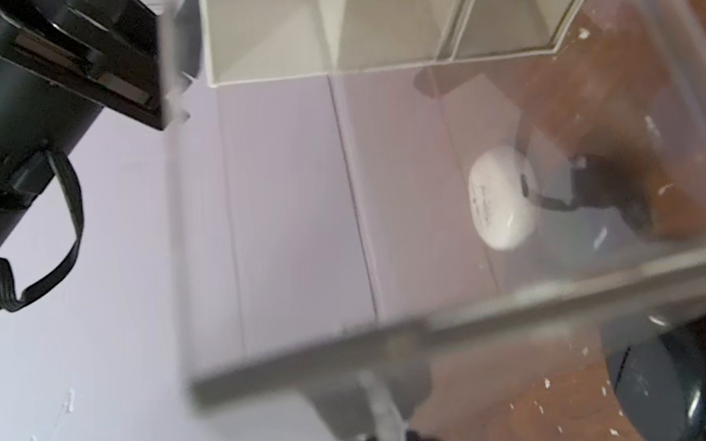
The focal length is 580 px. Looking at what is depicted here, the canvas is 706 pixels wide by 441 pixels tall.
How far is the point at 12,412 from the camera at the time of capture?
637mm

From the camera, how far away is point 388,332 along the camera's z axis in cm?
6.5

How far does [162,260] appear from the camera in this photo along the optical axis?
26.90 inches

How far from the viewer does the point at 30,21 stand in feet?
0.718

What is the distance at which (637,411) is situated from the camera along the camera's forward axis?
19.3 centimetres

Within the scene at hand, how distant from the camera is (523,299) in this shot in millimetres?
66

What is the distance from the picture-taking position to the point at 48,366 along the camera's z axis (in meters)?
0.649

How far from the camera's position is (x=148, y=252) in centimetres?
68.4

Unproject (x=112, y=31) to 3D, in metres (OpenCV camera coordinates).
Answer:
(-0.096, -0.071, 0.226)

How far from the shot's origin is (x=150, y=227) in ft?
2.263

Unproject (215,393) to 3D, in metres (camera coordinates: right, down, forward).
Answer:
(-0.014, 0.016, 0.062)
